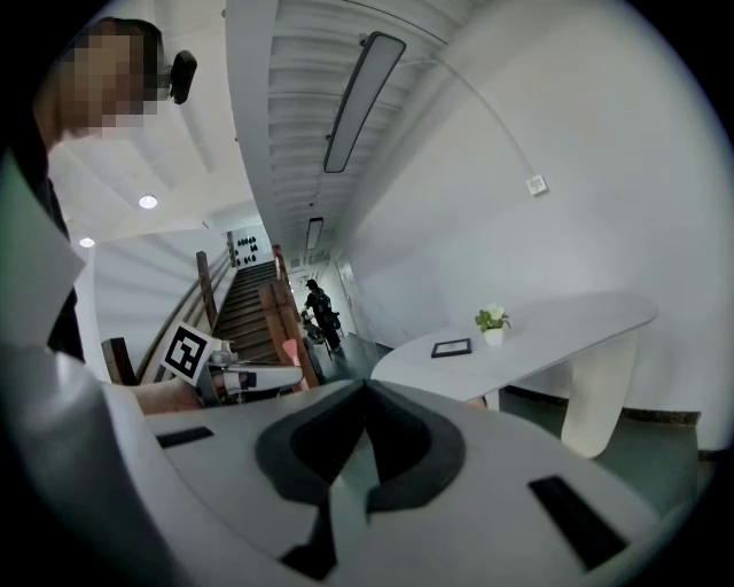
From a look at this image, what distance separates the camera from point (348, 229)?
9.697 ft

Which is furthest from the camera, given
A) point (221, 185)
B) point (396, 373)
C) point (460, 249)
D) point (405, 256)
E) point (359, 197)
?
point (221, 185)

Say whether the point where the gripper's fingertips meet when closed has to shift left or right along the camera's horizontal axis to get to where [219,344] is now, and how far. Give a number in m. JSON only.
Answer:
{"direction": "left", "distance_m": 0.222}

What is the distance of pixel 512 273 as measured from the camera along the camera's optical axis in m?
0.90

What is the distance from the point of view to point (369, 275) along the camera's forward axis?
8.882ft

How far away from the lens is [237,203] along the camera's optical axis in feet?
12.90

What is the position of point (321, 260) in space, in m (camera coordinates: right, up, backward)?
(-1.250, 0.895, -4.396)

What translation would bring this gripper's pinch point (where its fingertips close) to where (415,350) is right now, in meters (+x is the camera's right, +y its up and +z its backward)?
(0.223, -0.205, -0.661)

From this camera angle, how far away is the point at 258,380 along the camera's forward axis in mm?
194

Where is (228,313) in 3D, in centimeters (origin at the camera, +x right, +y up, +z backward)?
(-239.0, -31.8, -245.8)

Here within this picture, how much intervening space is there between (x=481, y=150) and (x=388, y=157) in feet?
3.41

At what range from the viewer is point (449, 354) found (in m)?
0.60

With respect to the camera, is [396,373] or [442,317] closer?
[396,373]

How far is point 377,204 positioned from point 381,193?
0.15m

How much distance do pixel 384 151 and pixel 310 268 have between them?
3.40 meters

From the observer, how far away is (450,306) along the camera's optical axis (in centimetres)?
144.3

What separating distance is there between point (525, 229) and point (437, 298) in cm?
94.2

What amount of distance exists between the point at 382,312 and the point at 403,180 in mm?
1820

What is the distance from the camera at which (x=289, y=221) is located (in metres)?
2.63

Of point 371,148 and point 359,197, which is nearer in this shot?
point 371,148

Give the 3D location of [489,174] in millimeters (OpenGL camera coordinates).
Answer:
(741, 744, -813)

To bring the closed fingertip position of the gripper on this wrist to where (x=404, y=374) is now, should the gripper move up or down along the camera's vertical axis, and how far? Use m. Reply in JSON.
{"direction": "down", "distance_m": 0.236}

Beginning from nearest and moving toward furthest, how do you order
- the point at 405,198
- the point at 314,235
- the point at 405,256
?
the point at 405,198, the point at 405,256, the point at 314,235

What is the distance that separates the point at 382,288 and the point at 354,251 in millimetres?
930

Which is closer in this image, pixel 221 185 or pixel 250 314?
pixel 250 314

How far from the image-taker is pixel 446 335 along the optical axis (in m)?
0.80

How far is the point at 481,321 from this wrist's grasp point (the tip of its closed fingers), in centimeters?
59.3
